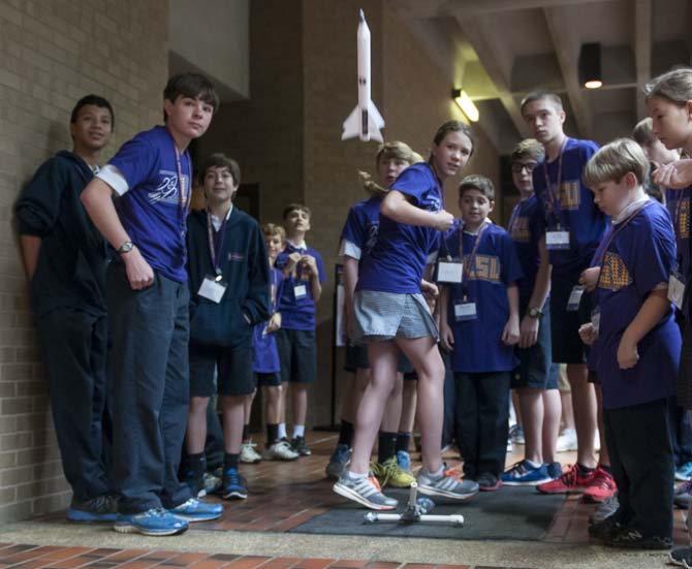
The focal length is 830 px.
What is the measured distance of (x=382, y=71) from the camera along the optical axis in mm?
8281

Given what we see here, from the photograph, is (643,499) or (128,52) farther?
(128,52)

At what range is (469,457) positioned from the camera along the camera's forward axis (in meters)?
4.19

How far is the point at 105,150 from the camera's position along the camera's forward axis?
4.22 metres

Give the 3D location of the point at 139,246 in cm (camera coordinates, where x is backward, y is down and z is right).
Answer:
(-324, -15, -80)

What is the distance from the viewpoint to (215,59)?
7.66 meters

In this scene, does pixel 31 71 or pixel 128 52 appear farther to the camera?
pixel 128 52

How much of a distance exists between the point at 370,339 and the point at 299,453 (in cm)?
242

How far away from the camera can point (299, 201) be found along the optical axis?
26.5 feet

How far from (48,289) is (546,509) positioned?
2.33 m

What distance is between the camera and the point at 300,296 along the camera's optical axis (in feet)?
21.0

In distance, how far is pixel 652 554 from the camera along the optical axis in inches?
105

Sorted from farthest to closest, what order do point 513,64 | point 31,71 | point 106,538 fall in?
point 513,64, point 31,71, point 106,538

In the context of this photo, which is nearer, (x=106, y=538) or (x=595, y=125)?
(x=106, y=538)

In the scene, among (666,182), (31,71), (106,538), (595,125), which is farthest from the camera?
(595,125)

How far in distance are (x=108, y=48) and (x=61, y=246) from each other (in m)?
1.23

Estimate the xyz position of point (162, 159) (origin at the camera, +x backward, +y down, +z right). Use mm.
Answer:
(-3281, -493, -723)

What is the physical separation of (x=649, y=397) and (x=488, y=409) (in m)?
1.47

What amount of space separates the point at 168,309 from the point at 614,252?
1679 mm

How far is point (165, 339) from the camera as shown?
3236mm

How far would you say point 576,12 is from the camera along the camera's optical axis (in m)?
9.43

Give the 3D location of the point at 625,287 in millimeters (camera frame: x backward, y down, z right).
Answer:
(-2828, 11, 950)

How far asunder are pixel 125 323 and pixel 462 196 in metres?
2.03
